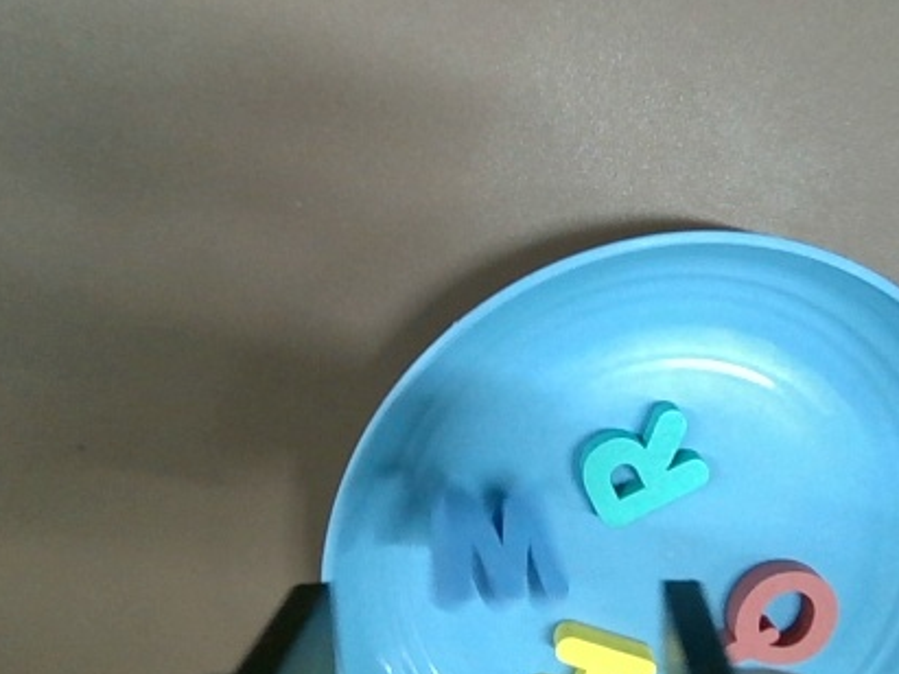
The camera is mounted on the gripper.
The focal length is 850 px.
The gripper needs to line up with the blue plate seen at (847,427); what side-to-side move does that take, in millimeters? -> 98 right
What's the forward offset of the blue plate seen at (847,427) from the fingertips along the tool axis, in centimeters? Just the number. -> 8.6
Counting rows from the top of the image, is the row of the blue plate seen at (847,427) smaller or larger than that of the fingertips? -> smaller
